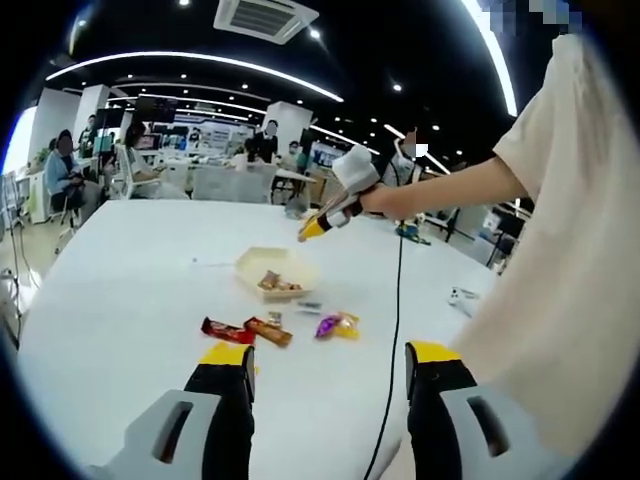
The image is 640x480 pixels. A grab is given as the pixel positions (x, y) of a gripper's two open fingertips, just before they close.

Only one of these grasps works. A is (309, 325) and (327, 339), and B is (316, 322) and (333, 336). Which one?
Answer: B

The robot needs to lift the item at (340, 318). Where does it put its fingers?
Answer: [[322, 315], [330, 341]]

